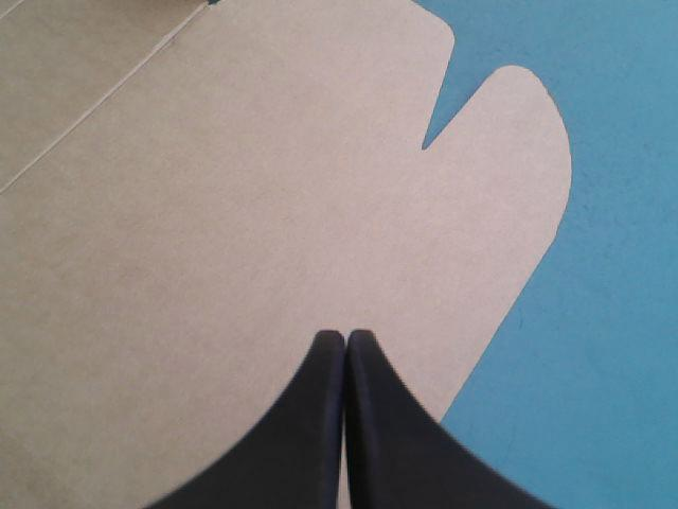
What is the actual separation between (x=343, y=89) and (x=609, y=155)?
7.34 inches

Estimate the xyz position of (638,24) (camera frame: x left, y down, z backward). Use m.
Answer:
(-0.229, -0.156, -0.402)

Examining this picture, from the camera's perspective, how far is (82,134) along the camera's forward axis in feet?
1.07

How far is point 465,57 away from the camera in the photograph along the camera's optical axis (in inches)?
14.80

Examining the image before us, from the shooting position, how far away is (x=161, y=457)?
0.27m

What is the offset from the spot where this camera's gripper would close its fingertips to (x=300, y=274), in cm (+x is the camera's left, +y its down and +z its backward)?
(2.4, -0.6, -18.7)

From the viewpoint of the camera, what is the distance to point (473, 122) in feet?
1.18

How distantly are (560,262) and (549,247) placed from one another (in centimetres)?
1.1

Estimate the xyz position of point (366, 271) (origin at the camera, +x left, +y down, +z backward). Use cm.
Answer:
(-1.7, 2.5, -31.4)

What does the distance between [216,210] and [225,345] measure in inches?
3.19

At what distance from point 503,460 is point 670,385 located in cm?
10.9

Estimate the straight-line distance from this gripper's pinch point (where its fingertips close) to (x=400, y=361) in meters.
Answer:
0.18

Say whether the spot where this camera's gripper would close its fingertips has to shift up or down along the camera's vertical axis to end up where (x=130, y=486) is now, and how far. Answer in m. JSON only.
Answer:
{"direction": "down", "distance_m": 0.095}

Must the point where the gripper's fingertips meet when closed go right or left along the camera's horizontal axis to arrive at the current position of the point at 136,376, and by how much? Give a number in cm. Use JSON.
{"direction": "left", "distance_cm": 10.9}

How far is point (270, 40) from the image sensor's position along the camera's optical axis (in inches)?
14.36

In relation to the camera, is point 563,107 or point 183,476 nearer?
point 183,476

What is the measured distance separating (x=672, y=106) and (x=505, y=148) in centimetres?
13.3

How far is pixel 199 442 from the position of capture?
0.27m

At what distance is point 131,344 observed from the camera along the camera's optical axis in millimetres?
286

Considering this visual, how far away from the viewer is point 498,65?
0.38m

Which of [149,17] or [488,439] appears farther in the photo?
[149,17]

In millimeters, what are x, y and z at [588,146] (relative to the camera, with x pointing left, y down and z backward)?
(-171, -57, -360)

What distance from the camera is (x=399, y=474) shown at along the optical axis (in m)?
0.07

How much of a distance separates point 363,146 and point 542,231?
127 millimetres
